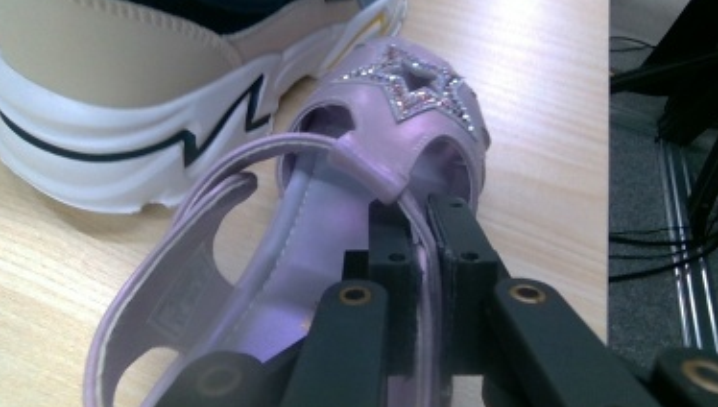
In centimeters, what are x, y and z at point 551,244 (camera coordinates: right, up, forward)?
(7.6, -1.6, 16.1)

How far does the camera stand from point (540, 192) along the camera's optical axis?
0.570 ft

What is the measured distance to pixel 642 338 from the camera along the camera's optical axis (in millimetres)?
857

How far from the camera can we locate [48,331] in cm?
12.7

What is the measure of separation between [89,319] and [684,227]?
50.18 inches

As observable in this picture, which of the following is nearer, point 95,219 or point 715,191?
point 95,219

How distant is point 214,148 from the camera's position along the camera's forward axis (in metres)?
0.15

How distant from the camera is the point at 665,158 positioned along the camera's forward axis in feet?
3.76

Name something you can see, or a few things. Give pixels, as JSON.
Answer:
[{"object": "lilac sandal", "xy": [356, 214]}]

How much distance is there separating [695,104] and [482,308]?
1.37 m

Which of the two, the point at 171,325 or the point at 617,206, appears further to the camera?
the point at 617,206

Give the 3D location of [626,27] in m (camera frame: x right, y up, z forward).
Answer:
(1.039, 0.682, 1.560)

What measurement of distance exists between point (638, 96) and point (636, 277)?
0.66 m

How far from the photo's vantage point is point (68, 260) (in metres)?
0.14

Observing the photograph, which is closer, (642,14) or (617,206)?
(617,206)

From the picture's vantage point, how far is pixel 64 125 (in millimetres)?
122

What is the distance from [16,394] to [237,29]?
120mm

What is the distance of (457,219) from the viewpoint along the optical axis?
0.303 ft
